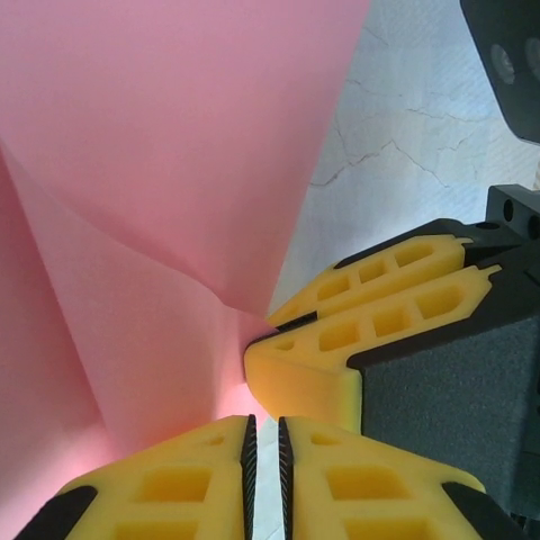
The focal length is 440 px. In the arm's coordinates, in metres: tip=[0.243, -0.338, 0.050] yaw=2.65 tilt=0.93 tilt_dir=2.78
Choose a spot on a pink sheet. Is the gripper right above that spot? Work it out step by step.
Pink sheet: at (155, 134)
Where the gripper would land: (170, 389)
Gap right in the picture ≈ 0.002 m
Gap up in the picture ≈ 0.060 m
Picture right, in the arm's axes = (cos(yaw), sin(yaw)) = (cos(2.65), sin(2.65)) = (-0.882, 0.472)
Picture up, in the arm's axes = (-sin(yaw), cos(yaw)) = (-0.472, -0.882)
Move = gap right × picture right + gap up × picture up = 0.002 × (-0.882, 0.472) + 0.060 × (-0.472, -0.882) = (-0.030, -0.052) m
Goal = tip + move = (0.243, -0.338) + (-0.030, -0.052) = (0.213, -0.390) m
Distance to move = √((-0.030)² + (-0.052)²) = 0.060 m
Lined up (within 0.02 m)? 0.060 ≥ 0.02, so no
